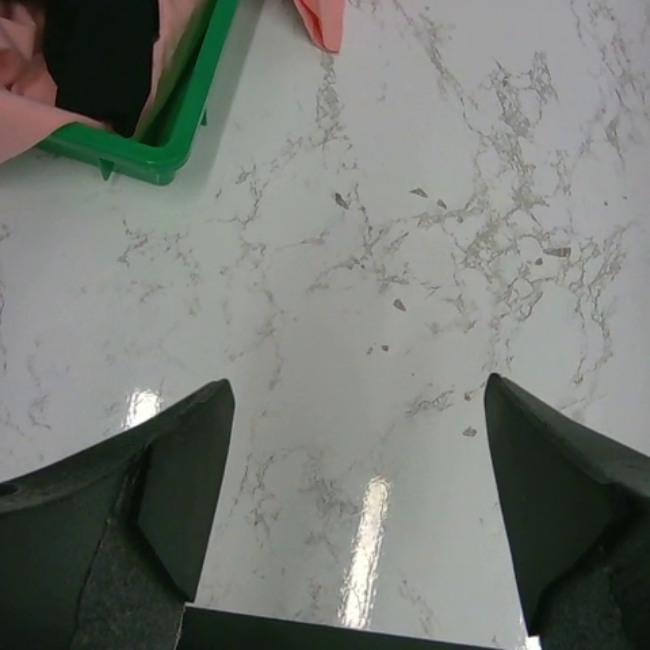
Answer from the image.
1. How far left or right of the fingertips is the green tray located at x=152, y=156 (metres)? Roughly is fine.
Looks like 0.12 metres to the left.
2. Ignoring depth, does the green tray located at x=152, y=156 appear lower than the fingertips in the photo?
No.
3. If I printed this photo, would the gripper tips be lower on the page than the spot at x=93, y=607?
No.
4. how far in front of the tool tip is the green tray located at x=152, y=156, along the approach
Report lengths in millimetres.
About 180 millimetres along the axis.
